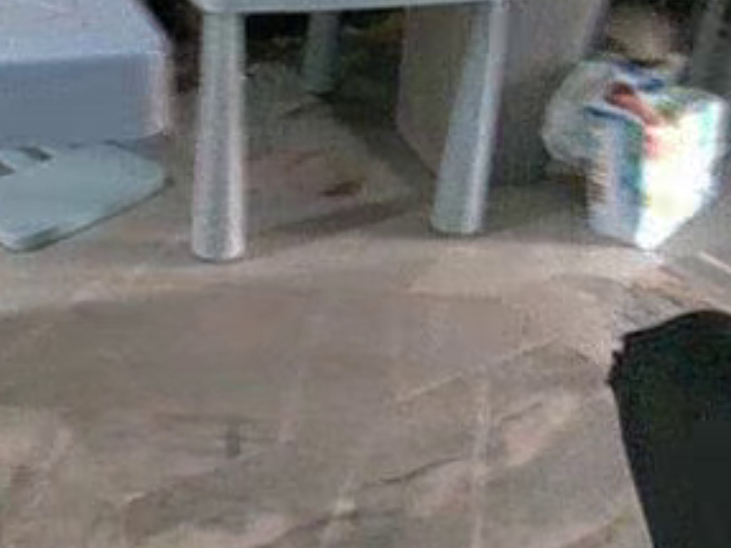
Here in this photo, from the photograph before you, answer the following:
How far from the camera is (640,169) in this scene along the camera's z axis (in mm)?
1722

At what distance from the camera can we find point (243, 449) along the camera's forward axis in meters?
1.272

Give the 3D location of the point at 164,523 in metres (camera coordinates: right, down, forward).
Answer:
(-0.232, 0.288, 1.163)

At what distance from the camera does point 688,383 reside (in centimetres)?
9.4

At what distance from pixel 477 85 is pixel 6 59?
127.0 centimetres

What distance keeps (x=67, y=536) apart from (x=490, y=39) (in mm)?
964

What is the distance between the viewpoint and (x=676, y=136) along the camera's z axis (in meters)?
1.708

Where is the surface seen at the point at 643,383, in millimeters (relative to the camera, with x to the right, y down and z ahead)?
(26, 11, 104)

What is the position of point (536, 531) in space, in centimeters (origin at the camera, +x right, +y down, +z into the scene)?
(18.9, 29.1, 119.8)

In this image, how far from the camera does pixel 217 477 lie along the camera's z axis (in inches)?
48.49

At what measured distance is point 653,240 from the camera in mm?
1728

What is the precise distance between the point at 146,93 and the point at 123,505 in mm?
807

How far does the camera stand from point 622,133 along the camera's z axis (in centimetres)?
174.1

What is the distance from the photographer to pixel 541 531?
1198 millimetres

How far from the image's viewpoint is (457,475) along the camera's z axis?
49.64 inches
